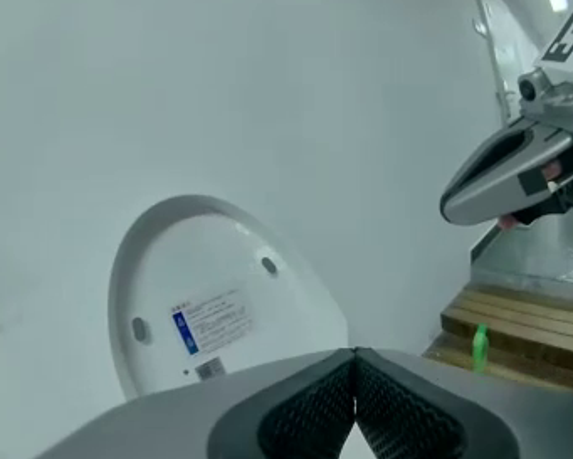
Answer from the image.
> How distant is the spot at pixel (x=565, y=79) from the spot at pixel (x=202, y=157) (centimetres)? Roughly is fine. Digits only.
59
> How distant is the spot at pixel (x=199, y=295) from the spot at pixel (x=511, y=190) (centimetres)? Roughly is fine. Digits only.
49
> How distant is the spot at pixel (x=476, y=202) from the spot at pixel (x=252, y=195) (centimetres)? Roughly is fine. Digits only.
52
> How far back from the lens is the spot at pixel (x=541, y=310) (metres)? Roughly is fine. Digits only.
0.75
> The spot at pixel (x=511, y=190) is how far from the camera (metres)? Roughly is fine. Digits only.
0.12
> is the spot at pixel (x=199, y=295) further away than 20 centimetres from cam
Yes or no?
yes
